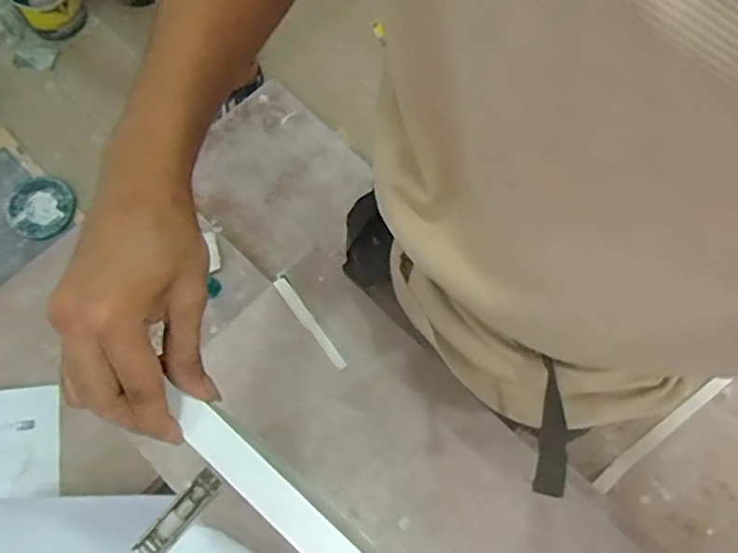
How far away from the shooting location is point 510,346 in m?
0.50

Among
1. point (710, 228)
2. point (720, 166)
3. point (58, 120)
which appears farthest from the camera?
point (58, 120)

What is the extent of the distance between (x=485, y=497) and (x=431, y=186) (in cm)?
43.3

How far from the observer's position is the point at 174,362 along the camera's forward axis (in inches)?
13.69

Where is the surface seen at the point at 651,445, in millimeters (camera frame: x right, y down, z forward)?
(397, 237, 850)

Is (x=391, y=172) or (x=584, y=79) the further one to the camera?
(x=391, y=172)

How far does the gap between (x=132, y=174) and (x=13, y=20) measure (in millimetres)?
1789

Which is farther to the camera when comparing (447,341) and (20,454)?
(20,454)

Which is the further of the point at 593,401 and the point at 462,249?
the point at 593,401

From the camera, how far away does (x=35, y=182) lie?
1.60 metres

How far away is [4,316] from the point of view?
1.47 meters

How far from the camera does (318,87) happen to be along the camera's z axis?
66.39 inches

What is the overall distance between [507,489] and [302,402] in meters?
0.25

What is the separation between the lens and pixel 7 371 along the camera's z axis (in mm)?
1441

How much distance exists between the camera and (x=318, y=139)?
1.65 metres

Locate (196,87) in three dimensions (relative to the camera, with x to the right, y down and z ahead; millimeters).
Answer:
(-101, -111, 358)

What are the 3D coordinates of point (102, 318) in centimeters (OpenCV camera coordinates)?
(-13.0, 2.1, 30.0)

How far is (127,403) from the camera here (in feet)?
1.08

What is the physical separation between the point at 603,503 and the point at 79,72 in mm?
1698

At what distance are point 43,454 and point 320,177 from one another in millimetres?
924

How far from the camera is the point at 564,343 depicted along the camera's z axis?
427 mm

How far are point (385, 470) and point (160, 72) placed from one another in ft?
1.60

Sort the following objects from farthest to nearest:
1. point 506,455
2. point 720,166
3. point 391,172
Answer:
point 506,455
point 391,172
point 720,166
